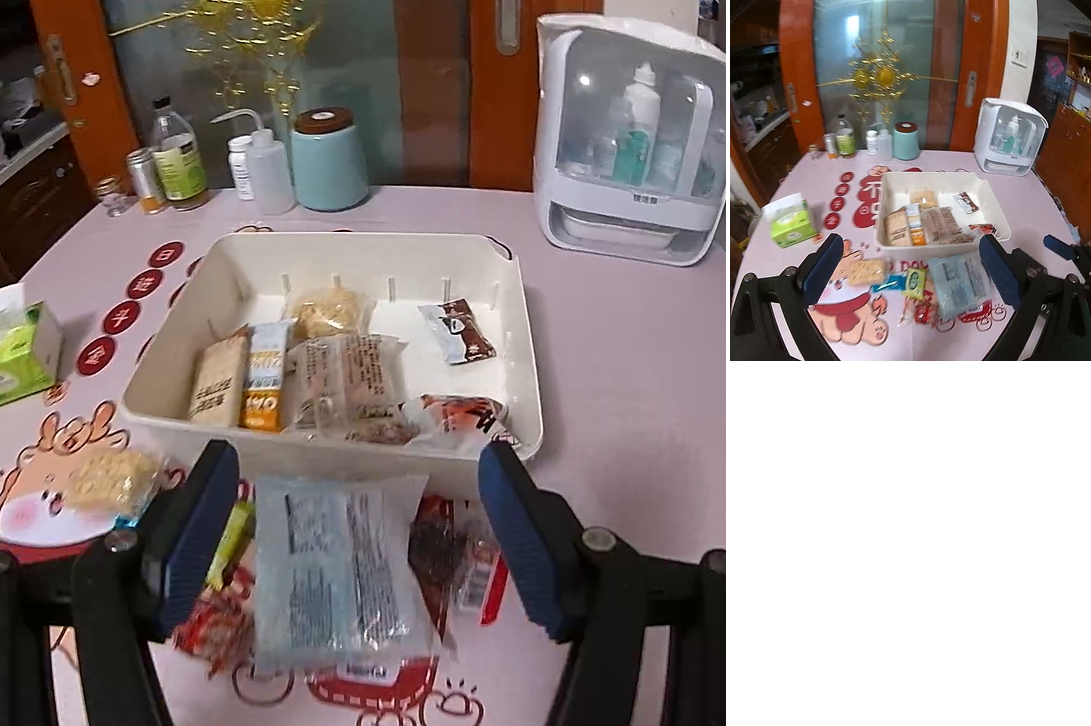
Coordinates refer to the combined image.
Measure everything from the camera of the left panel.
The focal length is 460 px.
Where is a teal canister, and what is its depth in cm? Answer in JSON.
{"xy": [332, 160], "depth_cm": 60.7}
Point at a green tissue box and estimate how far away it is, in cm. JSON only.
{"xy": [5, 363], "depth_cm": 40.6}
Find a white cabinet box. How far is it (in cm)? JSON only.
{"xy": [635, 149], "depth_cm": 44.6}
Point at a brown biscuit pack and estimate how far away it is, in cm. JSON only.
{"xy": [218, 385], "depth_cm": 39.4}
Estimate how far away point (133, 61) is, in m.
0.641
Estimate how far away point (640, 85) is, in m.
0.411
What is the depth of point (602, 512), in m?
0.310
